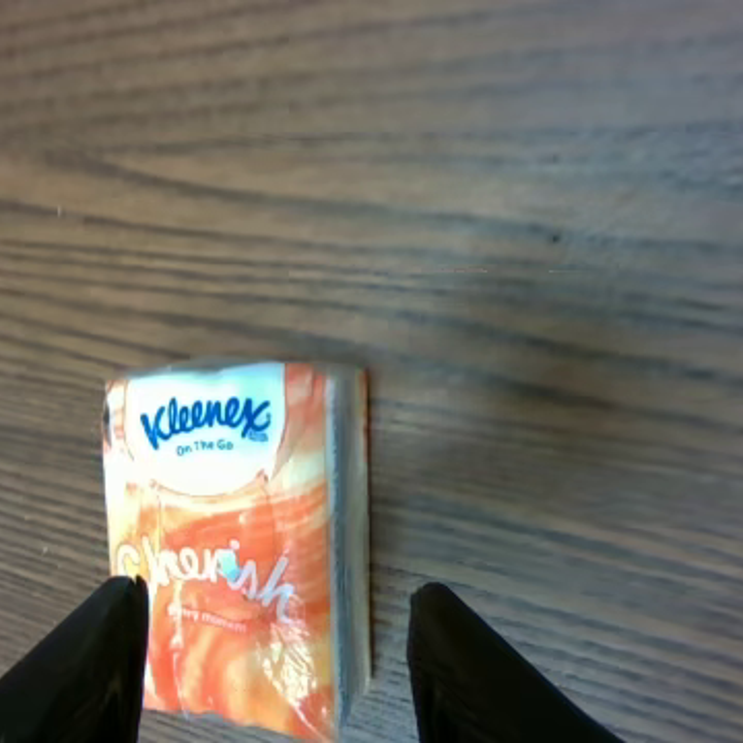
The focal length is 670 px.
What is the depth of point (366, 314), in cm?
14.9
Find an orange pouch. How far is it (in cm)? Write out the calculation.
Pixel: (236, 440)
Edge pixels: (111, 554), (365, 550)
Apparent size = sqrt((365 - 111)^2 + (554 - 550)^2) = 254 px
Real size: about 5.4 cm
Depth = focal length * real size / apparent size = 670 * 5.4 / 254 = 14.2 cm
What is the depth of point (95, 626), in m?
0.077
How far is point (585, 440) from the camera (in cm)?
13.5
